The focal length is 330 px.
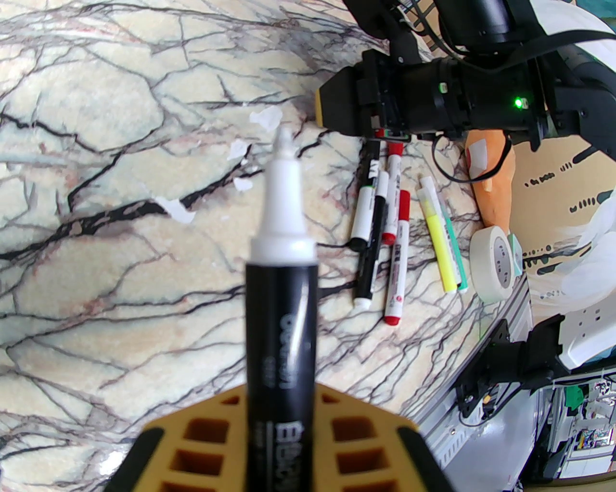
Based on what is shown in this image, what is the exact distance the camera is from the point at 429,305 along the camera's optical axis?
0.326 meters

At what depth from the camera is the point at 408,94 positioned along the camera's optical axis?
202 mm

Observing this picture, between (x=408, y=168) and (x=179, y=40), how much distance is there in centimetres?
29.4

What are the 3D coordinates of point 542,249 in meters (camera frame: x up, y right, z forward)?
(-0.029, 0.574, 0.515)

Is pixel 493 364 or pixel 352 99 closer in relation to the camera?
pixel 352 99

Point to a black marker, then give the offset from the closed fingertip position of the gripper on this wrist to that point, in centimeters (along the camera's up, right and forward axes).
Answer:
[281, 298], offset (3.5, 0.5, -3.7)

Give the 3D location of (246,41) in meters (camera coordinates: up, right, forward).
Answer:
(0.203, -0.036, 0.285)

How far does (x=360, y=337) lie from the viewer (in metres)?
0.266

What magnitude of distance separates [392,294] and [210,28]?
1.044 ft

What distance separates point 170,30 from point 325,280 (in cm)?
27.3

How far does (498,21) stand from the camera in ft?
0.387

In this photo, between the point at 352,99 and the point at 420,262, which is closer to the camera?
the point at 352,99

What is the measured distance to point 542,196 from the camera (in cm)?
49.5

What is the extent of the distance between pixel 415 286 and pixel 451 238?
0.305 feet

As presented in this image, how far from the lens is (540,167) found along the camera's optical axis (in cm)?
48.2

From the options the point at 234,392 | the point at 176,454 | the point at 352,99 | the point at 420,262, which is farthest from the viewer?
the point at 420,262

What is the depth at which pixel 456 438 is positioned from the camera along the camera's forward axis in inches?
12.14

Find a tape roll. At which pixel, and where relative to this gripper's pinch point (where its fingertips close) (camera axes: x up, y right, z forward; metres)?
(493, 262), offset (0.010, 0.302, 0.280)

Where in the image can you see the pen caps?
[395, 149]

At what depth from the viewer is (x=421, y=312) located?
316 mm
